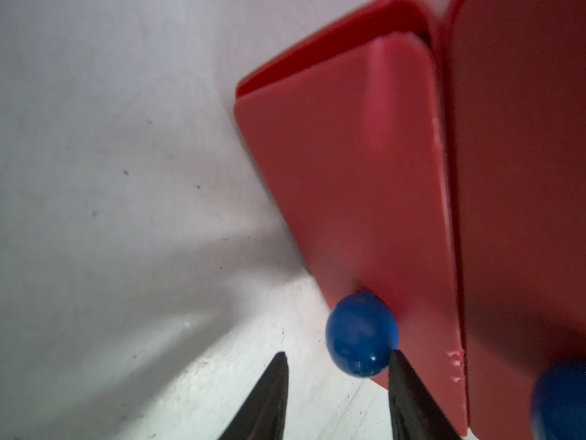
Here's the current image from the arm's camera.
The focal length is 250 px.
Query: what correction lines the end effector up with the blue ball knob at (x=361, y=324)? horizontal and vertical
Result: Go 14 millimeters to the right and 11 millimeters up.
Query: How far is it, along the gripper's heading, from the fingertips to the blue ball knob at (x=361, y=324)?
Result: That'd be 6 millimeters.
